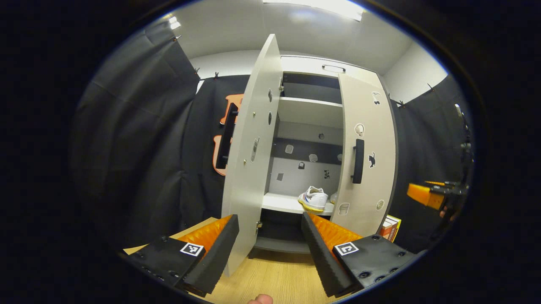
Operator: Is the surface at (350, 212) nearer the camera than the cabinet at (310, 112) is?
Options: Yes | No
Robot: Yes
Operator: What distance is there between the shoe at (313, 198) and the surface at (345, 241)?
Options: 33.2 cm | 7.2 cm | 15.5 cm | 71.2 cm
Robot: 33.2 cm
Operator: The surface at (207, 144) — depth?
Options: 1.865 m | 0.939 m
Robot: 0.939 m
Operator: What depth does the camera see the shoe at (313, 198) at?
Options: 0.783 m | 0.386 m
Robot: 0.386 m
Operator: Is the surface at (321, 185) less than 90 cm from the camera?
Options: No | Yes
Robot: Yes
